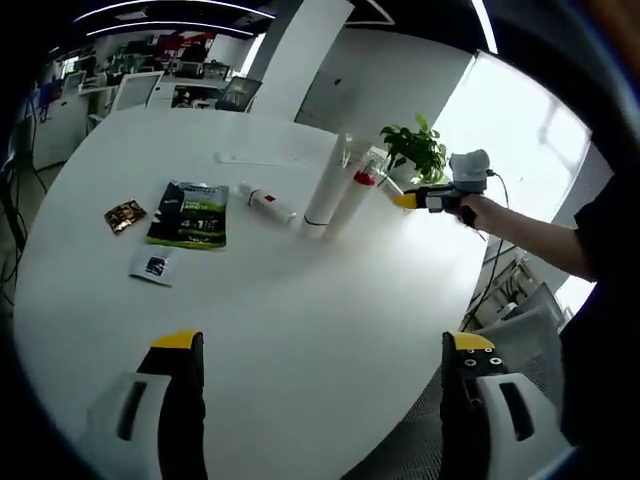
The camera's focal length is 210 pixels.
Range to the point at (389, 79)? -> 220.5 cm
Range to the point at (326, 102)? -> 295.4 cm
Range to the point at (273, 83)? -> 213.4 cm
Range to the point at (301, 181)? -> 50.5 cm
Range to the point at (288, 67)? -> 203.6 cm
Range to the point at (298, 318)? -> 23.5 cm
